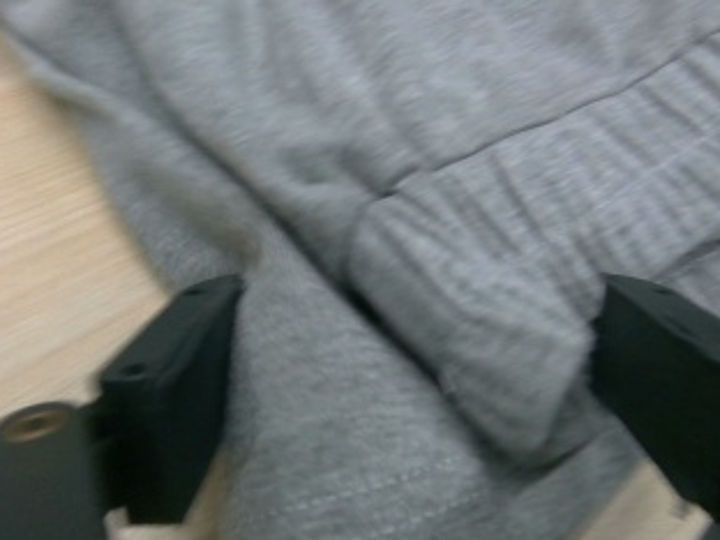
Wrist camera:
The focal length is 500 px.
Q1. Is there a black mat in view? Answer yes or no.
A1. No.

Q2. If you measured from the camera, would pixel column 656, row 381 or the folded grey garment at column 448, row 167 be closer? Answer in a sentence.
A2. That would be pixel column 656, row 381.

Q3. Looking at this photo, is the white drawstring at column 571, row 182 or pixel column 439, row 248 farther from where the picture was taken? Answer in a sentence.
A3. I don't see the white drawstring anywhere in the frame.

